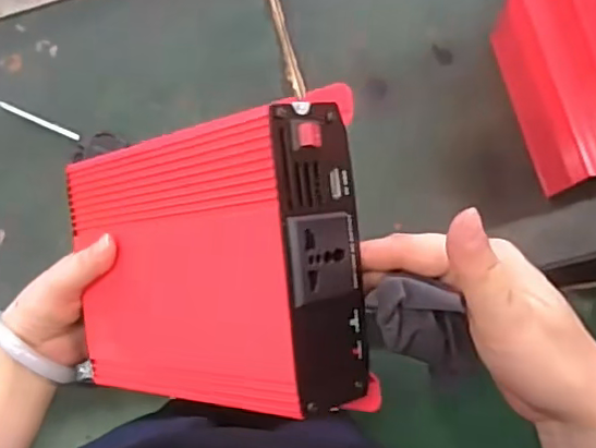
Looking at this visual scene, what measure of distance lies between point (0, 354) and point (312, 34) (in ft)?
1.486

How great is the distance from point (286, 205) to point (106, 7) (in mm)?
474

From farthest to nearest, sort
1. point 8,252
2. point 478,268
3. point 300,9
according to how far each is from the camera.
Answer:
point 300,9, point 8,252, point 478,268

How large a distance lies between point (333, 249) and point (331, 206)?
2.1 centimetres

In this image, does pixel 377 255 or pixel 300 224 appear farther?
pixel 377 255

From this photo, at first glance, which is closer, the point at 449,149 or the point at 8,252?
the point at 8,252

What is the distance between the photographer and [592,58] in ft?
1.753

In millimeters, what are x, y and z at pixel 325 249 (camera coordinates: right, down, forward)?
(12, 12, 302)

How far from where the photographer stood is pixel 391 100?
0.682m

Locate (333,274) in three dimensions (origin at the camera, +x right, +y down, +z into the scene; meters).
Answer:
(0.016, 0.024, 0.306)

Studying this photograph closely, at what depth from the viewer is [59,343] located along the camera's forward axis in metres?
0.398

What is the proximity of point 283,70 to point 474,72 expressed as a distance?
0.187 metres

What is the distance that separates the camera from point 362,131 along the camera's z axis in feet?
2.236

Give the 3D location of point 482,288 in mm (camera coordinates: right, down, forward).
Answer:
(76, 28, 286)

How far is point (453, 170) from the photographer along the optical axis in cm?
68.8

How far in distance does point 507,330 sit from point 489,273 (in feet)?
0.091

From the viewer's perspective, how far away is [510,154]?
2.237ft

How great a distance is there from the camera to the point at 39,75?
637 millimetres

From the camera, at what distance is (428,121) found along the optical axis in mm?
687

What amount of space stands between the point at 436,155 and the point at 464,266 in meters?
0.416

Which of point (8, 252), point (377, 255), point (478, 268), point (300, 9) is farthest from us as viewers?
point (300, 9)

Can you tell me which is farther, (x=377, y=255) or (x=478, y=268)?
(x=377, y=255)

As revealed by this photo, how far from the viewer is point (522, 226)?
0.678 m
